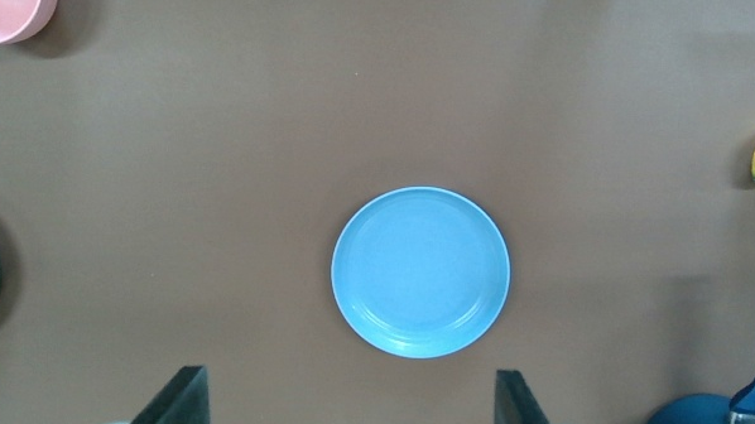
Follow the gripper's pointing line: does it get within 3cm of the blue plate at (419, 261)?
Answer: no
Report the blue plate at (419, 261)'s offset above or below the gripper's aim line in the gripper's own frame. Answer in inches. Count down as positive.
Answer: 2
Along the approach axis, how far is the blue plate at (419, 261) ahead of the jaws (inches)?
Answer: 16
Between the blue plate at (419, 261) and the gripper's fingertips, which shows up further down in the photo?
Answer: the gripper's fingertips
